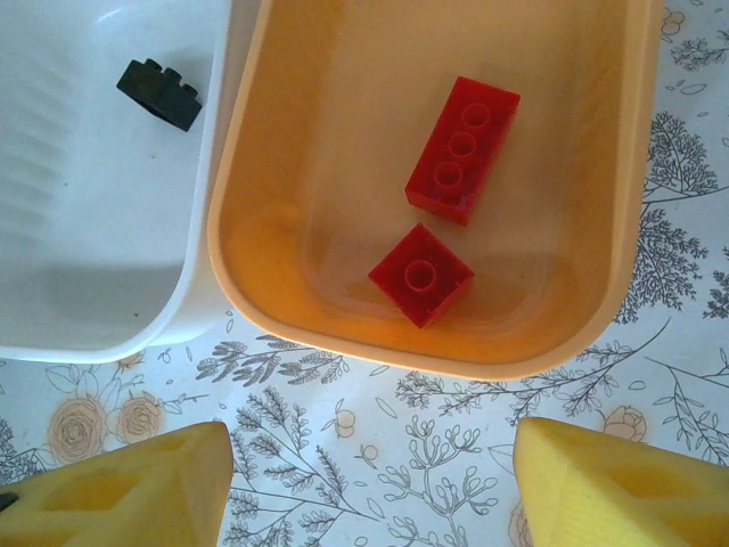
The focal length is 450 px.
From the camera's perspective, is 'to the left of the red block located at (447, 182)' a wrong description of where the small black plastic cube located at (155, 90) is? Answer: no
To list the red block located at (447, 182) ahead of the small black plastic cube located at (155, 90) when naming things across the image from one edge to the other, which edge, right or left, do you begin at? Answer: right
